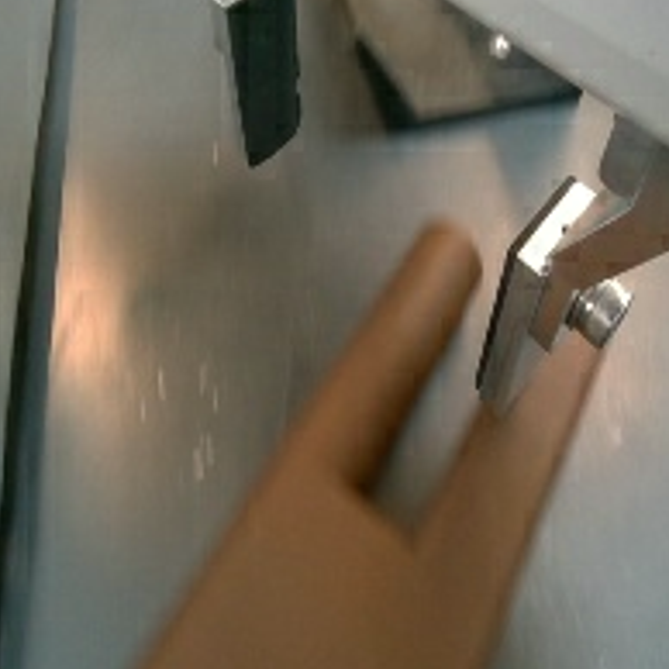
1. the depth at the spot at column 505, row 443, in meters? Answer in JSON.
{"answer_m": 0.131}
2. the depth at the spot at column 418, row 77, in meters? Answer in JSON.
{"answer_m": 0.232}
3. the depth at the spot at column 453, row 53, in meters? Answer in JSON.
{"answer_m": 0.240}
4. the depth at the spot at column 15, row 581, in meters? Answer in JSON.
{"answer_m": 0.140}
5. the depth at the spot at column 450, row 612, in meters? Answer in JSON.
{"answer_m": 0.112}
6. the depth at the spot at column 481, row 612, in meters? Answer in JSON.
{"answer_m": 0.112}
